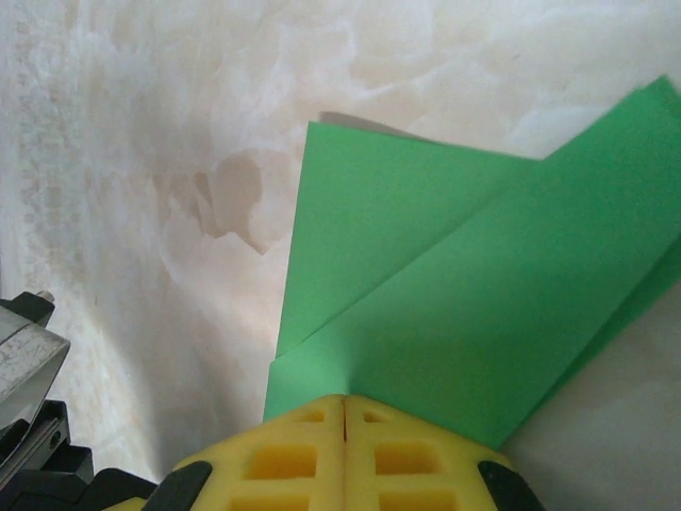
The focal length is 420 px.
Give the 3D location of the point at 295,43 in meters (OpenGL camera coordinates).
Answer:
(-0.011, 0.054, -0.103)

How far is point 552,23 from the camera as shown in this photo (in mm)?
62

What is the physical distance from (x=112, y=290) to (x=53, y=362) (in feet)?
0.436

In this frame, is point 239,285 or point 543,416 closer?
point 543,416

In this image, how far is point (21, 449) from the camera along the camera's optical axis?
0.440 ft

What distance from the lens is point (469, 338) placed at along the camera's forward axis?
7.2 centimetres

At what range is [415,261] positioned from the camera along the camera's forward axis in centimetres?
7.8

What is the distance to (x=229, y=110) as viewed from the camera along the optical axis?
0.412 feet

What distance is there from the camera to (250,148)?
4.70 inches

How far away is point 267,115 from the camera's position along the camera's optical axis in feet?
0.369

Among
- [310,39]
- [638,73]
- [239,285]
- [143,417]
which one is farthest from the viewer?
[143,417]

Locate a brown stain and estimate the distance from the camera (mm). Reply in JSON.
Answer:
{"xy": [229, 197], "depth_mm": 129}

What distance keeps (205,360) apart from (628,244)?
0.432 feet

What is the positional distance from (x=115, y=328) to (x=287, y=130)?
0.544 feet

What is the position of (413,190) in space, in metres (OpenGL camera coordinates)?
(0.014, 0.013, -0.078)

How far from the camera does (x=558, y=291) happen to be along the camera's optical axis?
6.2 cm

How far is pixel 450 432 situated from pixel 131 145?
0.578 feet

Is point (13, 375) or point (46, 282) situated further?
point (46, 282)
